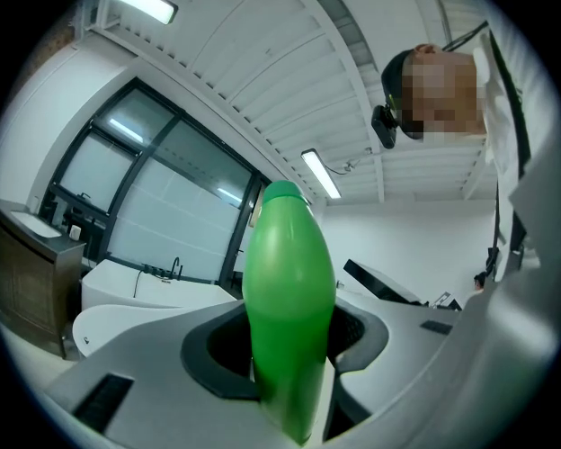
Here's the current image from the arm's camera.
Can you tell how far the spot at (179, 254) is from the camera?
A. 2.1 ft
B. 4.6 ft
B. 4.6 ft

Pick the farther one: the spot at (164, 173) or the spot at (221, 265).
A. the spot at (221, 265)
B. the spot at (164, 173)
A. the spot at (221, 265)

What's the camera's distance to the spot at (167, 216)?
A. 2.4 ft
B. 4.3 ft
B. 4.3 ft

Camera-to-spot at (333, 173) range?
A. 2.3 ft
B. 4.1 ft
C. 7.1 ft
C. 7.1 ft

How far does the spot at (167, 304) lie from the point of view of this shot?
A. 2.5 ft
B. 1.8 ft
A. 2.5 ft

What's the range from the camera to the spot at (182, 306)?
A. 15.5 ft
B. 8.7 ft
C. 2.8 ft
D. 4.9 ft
C. 2.8 ft

